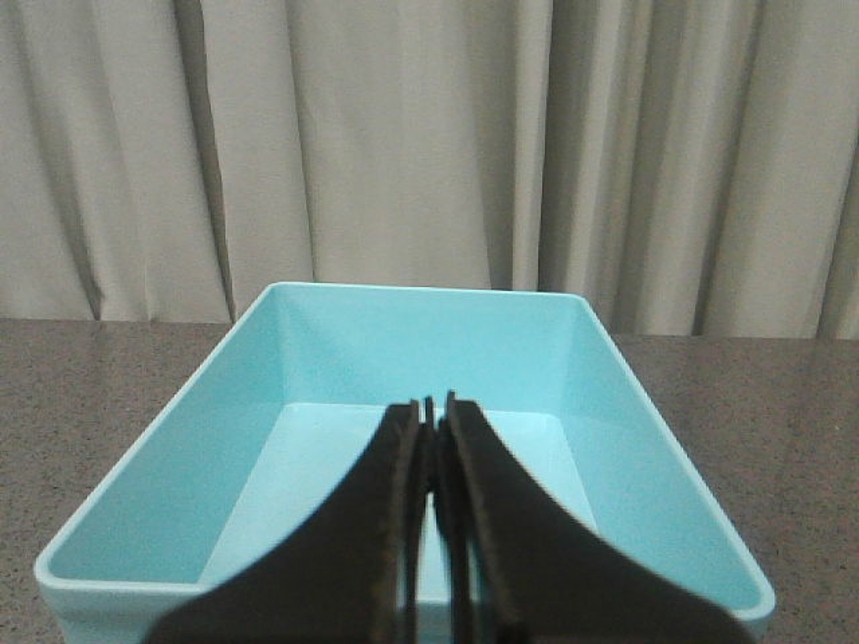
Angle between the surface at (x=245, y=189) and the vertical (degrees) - 4°
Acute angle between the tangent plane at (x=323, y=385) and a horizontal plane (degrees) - 89°
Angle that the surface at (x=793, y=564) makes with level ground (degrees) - 0°
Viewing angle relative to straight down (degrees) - 69°
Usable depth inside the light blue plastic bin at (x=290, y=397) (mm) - 100 mm
